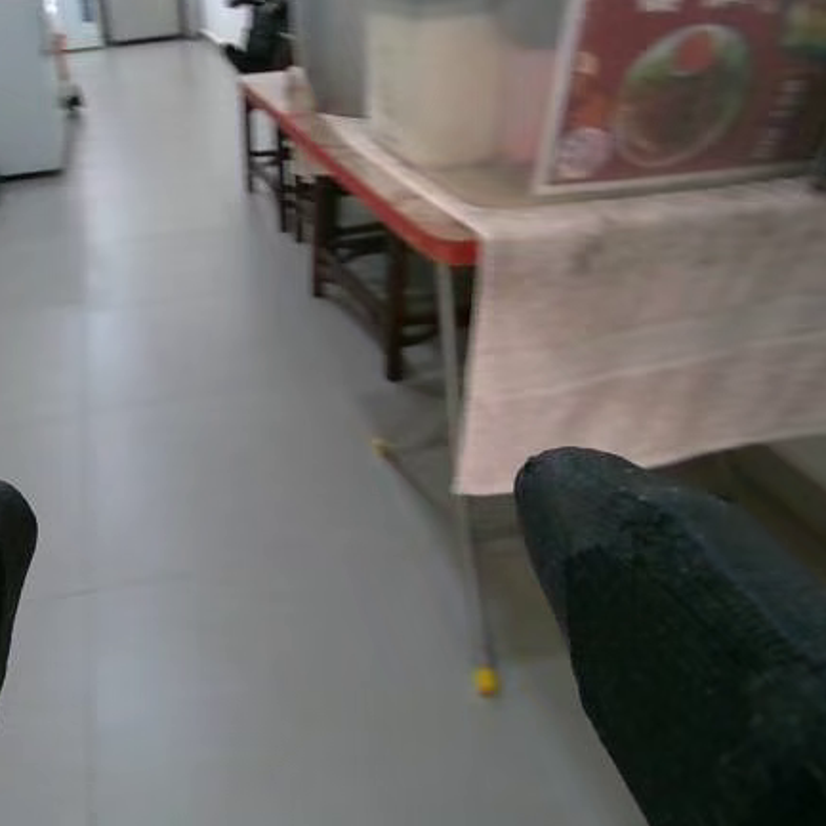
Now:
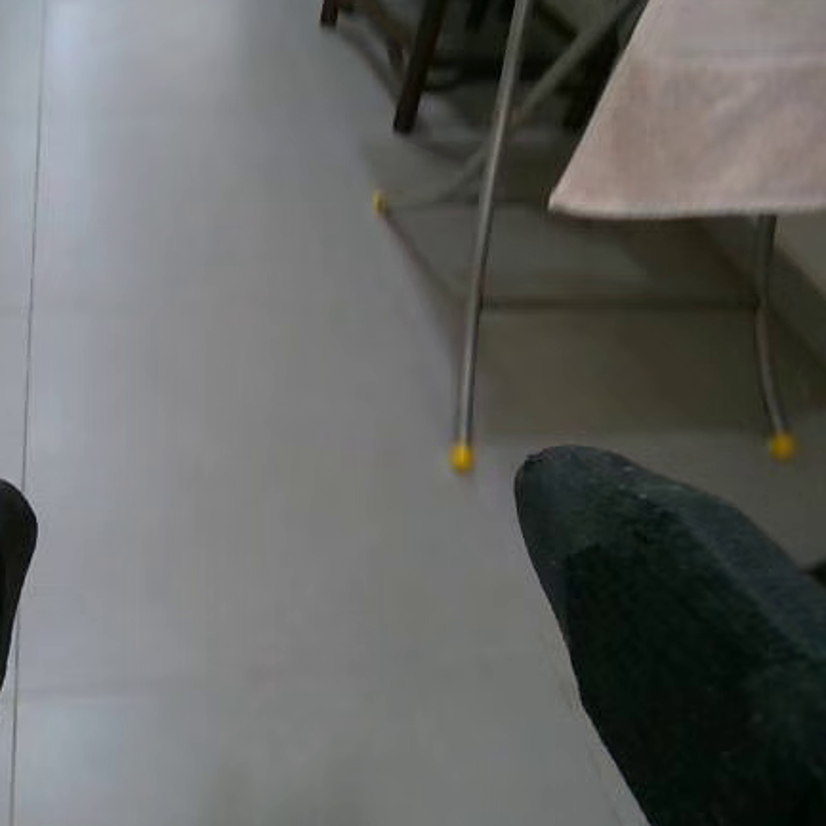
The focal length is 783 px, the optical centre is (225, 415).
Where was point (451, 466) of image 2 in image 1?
[475, 690]
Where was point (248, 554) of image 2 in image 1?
[295, 802]
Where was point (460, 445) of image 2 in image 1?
[484, 670]
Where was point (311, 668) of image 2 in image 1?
out of view
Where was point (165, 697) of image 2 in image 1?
out of view
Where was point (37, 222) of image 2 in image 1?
[85, 509]
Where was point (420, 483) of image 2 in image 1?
[447, 711]
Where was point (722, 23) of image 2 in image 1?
[530, 367]
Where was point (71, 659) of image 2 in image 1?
out of view
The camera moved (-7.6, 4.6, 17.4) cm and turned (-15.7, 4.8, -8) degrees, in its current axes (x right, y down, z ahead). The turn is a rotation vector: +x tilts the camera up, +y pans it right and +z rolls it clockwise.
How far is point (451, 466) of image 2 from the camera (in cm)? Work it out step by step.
In image 1: (475, 690)
Lens distortion: small
Without the rotation = (475, 690) rotated by (15.7, -4.8, 8) degrees = (369, 487)
Parallax in x = 369 - 451 = -82 px
Pixels from centre = 369 - 225 = 144 px
Depth = (focal length * move right - pixels from centre * move ahead) / parallax = (783 * (-7.6) - 144 * 17.4) / (-82) = (-5950.8 - 2505.6) / (-82) = -8456.4 / (-82) = 103.1 cm
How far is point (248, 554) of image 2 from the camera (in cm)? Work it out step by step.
In image 1: (295, 802)
Lens distortion: small
Without the rotation = (295, 802) rotated by (15.7, -4.8, 8) degrees = (190, 563)
Parallax in x = 190 - 248 = -58 px
Pixels from centre = 190 - 225 = -35 px
Depth = (focal length * move right - pixels from centre * move ahead) / parallax = (783 * (-7.6) - (-35) * 17.4) / (-58) = (-5950.8 - (-609)) / (-58) = -5341.8 / (-58) = 92.1 cm
